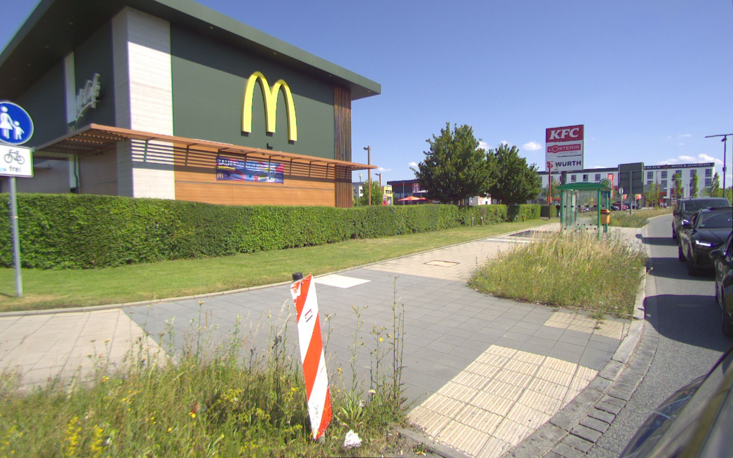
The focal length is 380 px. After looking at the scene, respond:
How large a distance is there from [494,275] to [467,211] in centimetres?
1746

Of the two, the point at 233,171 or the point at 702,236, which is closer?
the point at 702,236

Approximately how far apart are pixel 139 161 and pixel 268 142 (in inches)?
247

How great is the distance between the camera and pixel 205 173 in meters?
16.8

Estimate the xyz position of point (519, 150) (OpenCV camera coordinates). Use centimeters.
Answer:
(1359, -618, 3273)

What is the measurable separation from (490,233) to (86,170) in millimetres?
19415

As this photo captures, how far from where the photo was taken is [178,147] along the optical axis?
52.0ft

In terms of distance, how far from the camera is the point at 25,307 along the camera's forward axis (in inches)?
214

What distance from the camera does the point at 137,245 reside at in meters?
9.54

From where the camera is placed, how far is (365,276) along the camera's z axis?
8.40m

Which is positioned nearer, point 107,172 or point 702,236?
point 702,236

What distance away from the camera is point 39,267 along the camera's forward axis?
875 centimetres

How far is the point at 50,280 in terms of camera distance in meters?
7.57

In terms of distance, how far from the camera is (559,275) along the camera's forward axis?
687cm

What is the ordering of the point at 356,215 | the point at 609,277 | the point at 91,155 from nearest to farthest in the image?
the point at 609,277 → the point at 356,215 → the point at 91,155

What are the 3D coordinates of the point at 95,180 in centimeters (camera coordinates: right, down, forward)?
(-1197, -190, 1703)

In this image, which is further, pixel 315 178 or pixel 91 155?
pixel 315 178

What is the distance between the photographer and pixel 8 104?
563 cm

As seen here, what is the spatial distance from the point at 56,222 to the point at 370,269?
7359 millimetres

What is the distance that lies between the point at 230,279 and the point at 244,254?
3.87 meters

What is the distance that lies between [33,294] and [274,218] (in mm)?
6792

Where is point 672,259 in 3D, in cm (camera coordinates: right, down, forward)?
(1003, 109, 1225)

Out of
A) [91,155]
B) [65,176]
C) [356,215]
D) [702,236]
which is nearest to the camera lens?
[702,236]
